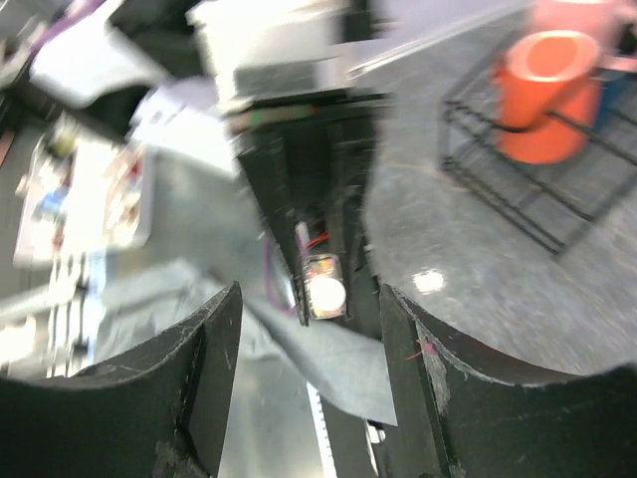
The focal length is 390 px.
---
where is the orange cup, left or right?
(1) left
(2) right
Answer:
2
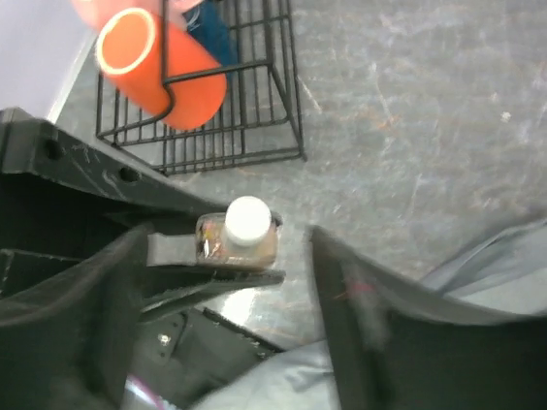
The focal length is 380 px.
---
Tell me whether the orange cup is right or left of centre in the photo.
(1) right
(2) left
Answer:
2
